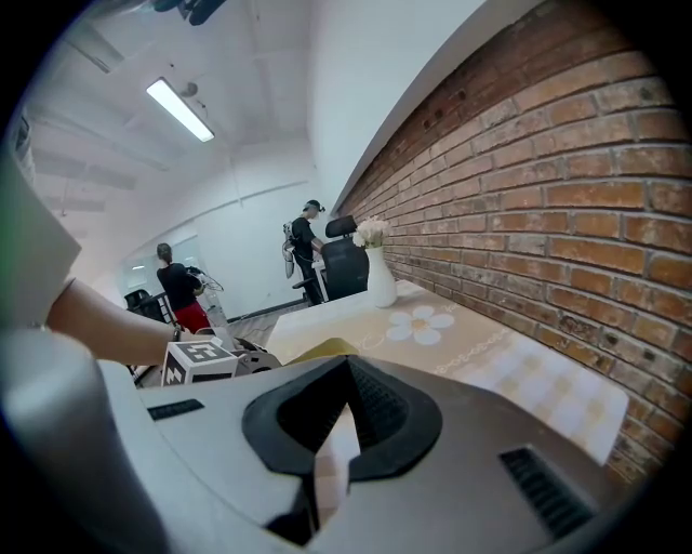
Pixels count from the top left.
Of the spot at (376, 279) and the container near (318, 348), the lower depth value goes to the container near (318, 348).
